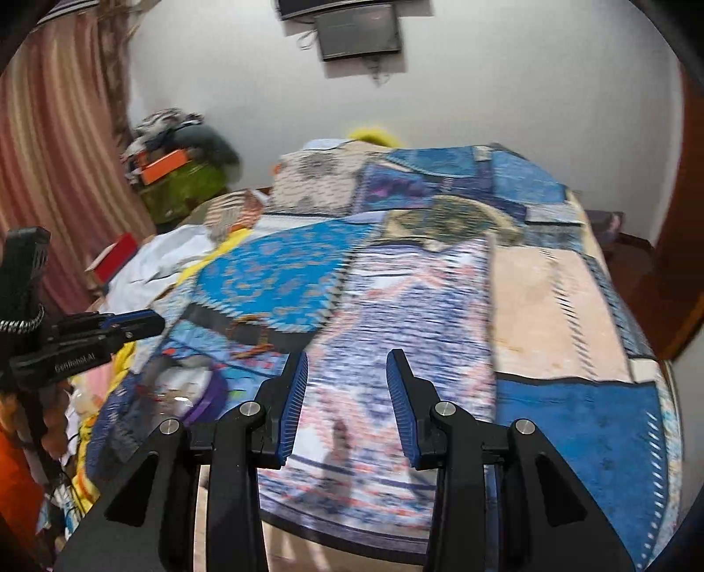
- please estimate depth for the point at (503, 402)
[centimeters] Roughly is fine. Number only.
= 15
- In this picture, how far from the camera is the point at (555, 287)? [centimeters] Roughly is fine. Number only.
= 24
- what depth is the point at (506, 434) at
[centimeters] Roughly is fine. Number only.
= 6
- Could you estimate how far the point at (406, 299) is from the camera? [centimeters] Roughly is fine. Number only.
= 24
